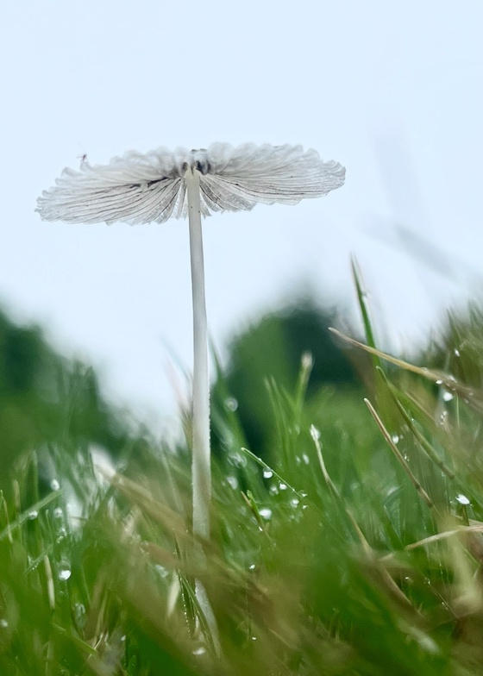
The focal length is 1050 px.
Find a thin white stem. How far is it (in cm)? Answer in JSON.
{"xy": [202, 392], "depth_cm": 11.0}
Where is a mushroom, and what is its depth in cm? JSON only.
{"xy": [191, 198], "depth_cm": 11.6}
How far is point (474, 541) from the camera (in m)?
0.087
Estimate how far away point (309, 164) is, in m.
0.118
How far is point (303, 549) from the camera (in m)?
0.076
